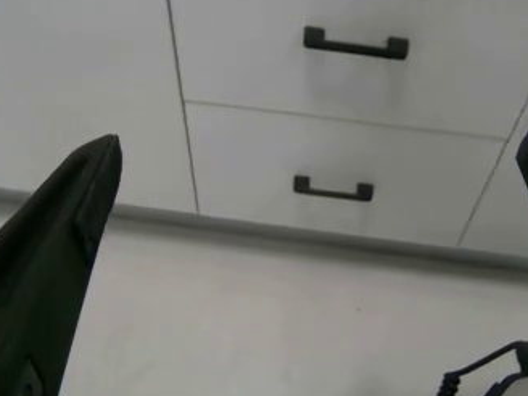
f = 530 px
Along the image's vertical axis, the drawer located at (425, 168) is displaced from the black handle located at (396, 45) in this direction: down.
The direction the black handle located at (396, 45) must move sideways to be horizontally centred in the image is left.
